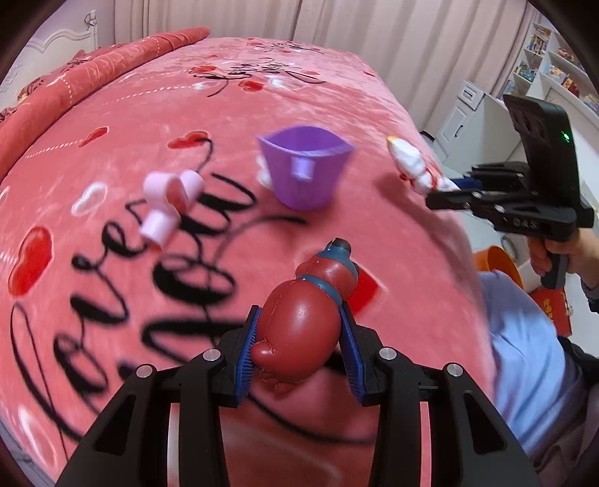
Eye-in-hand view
(1) Camera-to-spot at <236, 358> range? No need to be exact.
Solution: approx. 78 millimetres
(2) How much more distant from the viewpoint is the spot at <238, 178> than the spot at <232, 399>? No need to be exact.
Solution: approx. 129 millimetres
(3) What's the depth of the spot at <449, 120> in this frame? No need to be exact.
Solution: approx. 1249 millimetres
(4) Which has more distance from the camera: the spot at <226, 87> or the spot at <219, 157>?
Solution: the spot at <226, 87>
(5) How far back from the lens is the spot at <278, 112>? No need to be exact.
Solution: approx. 273 millimetres
(6) How far apart, point to point, are the spot at <219, 157> and the spot at <238, 178>? No need to be exact.
Solution: approx. 38 millimetres
